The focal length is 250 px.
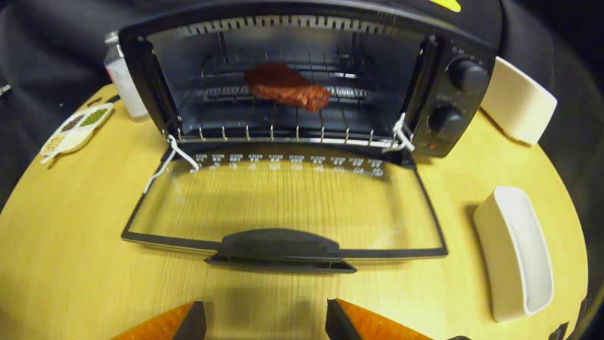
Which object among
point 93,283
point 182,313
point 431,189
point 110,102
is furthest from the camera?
point 110,102

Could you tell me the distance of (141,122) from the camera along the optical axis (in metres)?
0.317

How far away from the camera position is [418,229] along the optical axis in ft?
0.647

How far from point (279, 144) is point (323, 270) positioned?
154mm

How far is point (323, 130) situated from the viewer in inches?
9.69

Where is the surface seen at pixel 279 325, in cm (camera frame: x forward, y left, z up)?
(14.3, 1.2, -12.6)

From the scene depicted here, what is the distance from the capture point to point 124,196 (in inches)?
8.53

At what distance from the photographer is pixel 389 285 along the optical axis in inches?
6.62

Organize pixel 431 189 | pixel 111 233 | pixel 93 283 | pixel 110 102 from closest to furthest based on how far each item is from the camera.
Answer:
pixel 93 283
pixel 111 233
pixel 431 189
pixel 110 102

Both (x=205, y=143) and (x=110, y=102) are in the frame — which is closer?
(x=205, y=143)

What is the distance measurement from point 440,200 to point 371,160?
90 mm

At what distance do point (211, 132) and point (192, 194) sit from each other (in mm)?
77

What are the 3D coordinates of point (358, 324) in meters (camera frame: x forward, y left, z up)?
(0.099, -0.032, -0.087)

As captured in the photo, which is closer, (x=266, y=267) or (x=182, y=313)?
(x=182, y=313)

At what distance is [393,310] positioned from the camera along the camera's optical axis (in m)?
0.152

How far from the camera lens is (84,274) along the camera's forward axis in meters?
0.147

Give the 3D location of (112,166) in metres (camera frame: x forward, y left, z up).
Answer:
(0.249, 0.239, 0.015)

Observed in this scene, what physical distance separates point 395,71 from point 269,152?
16.6 centimetres

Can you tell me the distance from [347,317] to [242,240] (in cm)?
10.7

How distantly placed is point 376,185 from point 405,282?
4.21 inches

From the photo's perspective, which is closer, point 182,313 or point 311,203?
point 182,313

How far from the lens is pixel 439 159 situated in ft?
0.927

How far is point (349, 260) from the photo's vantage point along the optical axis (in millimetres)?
169
